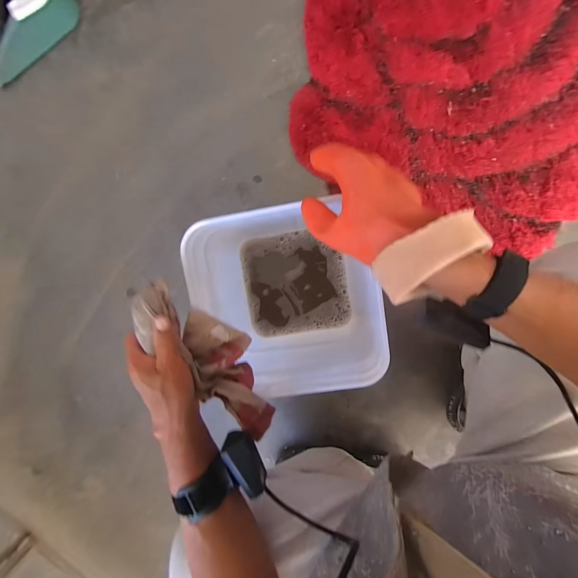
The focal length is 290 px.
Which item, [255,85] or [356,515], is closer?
[356,515]

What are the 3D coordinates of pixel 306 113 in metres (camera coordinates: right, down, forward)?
(0.035, -0.345, 0.573)

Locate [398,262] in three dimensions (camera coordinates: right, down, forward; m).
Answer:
(0.092, -0.023, 0.245)

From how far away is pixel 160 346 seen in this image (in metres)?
0.32

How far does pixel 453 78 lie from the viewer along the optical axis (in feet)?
1.80

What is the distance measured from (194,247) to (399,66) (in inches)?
20.96

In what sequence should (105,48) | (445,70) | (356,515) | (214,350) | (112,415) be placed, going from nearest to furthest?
(356,515) → (214,350) → (445,70) → (105,48) → (112,415)

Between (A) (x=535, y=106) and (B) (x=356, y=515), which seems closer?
(B) (x=356, y=515)

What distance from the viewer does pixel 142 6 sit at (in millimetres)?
609

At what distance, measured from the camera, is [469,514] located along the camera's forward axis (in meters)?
0.21

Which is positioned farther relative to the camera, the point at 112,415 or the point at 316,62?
the point at 112,415

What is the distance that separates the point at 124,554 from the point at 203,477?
79.2 cm

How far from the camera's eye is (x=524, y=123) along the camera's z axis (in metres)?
0.56

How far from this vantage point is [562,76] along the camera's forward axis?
21.12 inches

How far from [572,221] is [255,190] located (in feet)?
2.09

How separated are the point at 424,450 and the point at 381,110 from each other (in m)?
0.74

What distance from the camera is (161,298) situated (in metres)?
0.33

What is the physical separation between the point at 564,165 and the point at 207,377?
739 millimetres

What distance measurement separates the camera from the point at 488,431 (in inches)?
14.69

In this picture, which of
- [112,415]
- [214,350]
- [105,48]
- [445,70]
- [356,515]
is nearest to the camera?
[356,515]

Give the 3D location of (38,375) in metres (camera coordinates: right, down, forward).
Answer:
(-0.657, 0.226, 0.763)

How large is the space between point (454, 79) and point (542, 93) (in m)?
0.16

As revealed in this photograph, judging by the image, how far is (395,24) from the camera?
544 millimetres
